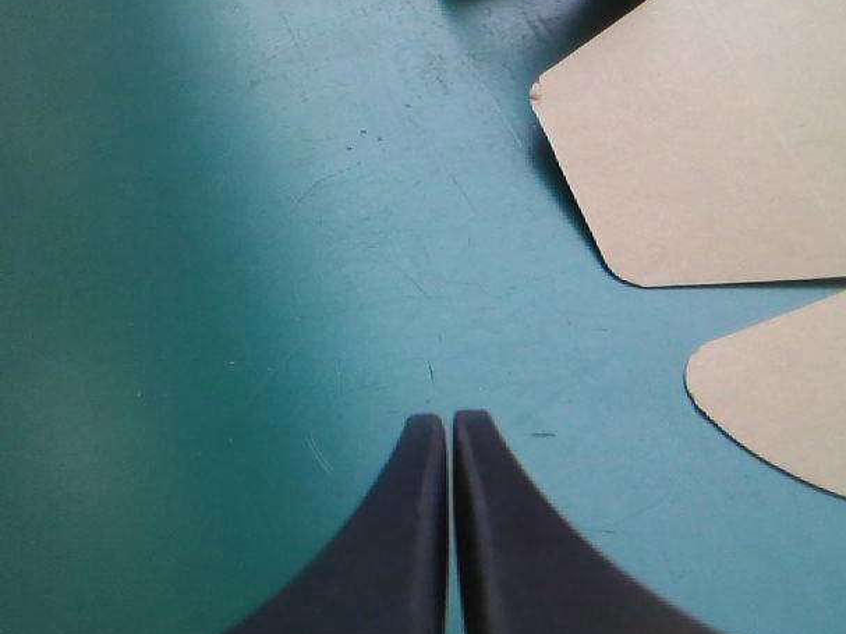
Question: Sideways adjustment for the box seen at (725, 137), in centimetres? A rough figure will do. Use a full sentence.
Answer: The off-center distance of the box seen at (725, 137) from the gripper centerline is 12 centimetres to the right.

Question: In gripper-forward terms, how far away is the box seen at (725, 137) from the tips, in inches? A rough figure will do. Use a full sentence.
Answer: To be level with the box seen at (725, 137), the gripper must still advance 8 inches.

